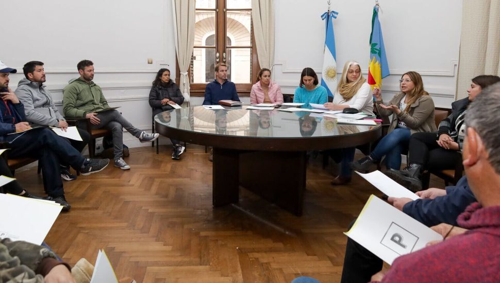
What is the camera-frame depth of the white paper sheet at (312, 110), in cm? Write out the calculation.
Opposite edges: (299, 109), (325, 112)
Actual span across the line of sight ≈ 24.4 cm
Span in pixels = sqrt((325 - 299)^2 + (112 - 109)^2) = 26 px
Focal length ≈ 380 px
Depth = focal length * actual span / span in pixels = 380 * 24.4 / 26 = 356.6 cm
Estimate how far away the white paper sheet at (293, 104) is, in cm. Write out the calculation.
Opposite edges: (281, 103), (304, 105)
Actual span across the line of sight ≈ 24.1 cm
Span in pixels = sqrt((304 - 281)^2 + (105 - 103)^2) = 23 px
Depth = focal length * actual span / span in pixels = 380 * 24.1 / 23 = 398.2 cm
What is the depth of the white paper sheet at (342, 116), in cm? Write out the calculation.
Opposite edges: (323, 115), (367, 116)
Actual span across the line of sight ≈ 36.9 cm
Span in pixels = sqrt((367 - 323)^2 + (116 - 115)^2) = 44 px
Depth = focal length * actual span / span in pixels = 380 * 36.9 / 44 = 318.7 cm
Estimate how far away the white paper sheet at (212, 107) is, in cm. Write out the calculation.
Opposite edges: (203, 107), (223, 107)
Actual span across the line of sight ≈ 20.5 cm
Span in pixels = 223 - 203 = 20 px
Depth = focal length * actual span / span in pixels = 380 * 20.5 / 20 = 389.5 cm
